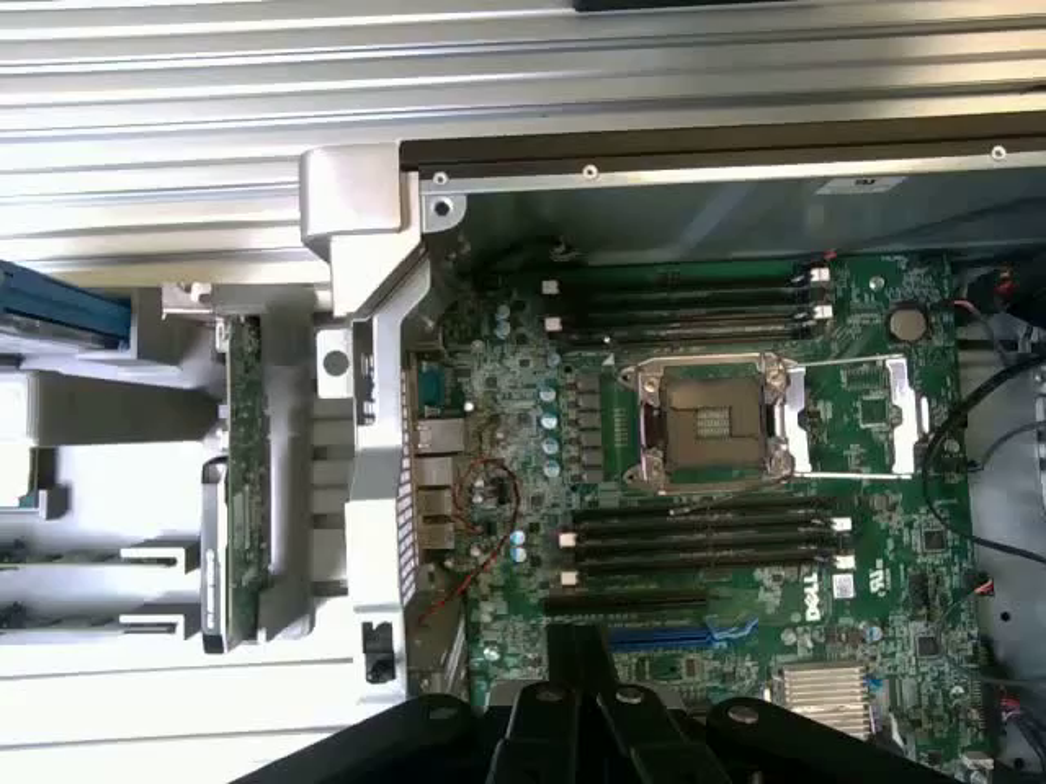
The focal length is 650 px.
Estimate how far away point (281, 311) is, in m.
0.367
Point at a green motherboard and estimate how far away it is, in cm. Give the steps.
Pixel: (523, 409)
Endpoints: (430, 519), (928, 514)
Span in the image = sqrt((928 - 430)**2 + (519 - 514)**2) = 498 px
Physical span ~ 27.9 cm
Distance = focal length * physical span / span in the image = 650 * 27.9 / 498 = 36.4 cm
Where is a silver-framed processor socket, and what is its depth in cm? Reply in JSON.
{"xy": [711, 425], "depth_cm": 36.1}
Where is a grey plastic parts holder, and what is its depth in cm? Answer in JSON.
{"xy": [291, 539], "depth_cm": 37.2}
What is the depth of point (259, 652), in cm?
37.6
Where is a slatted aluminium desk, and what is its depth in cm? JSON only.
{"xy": [196, 98], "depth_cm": 39.3}
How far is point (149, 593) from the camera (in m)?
0.367
